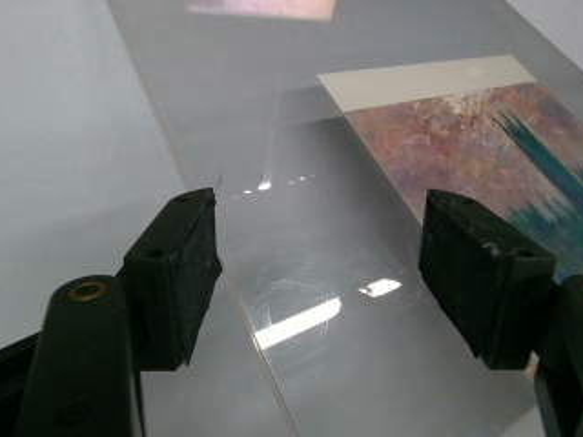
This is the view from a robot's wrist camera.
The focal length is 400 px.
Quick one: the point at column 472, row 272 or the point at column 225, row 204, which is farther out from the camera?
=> The point at column 225, row 204
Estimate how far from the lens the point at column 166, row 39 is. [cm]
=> ~17.3cm
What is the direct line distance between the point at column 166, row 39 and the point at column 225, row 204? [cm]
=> ~8.2cm
